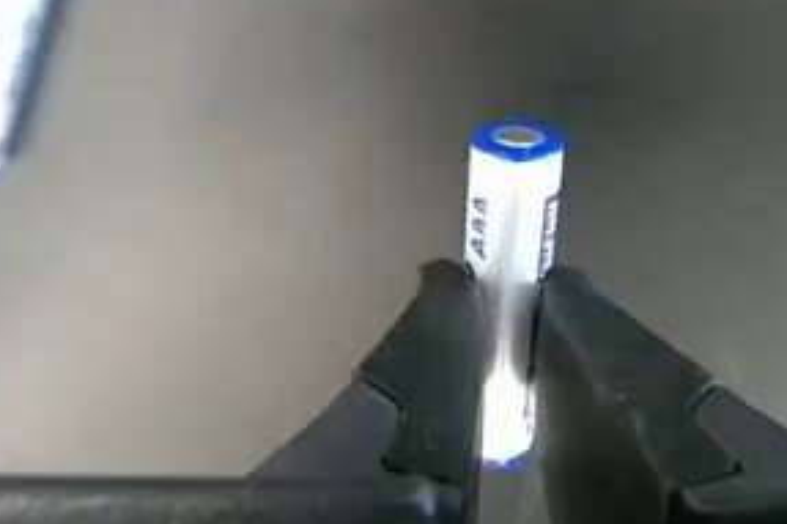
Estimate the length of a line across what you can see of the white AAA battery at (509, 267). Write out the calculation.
Physical span ≈ 4.4 cm
Edges: (497, 462), (519, 120)
Span in pixels = √((519 − 497)² + (462 − 120)²) = 343 px
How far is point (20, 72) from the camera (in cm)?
14.4
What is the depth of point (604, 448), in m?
0.071
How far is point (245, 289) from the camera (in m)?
0.155
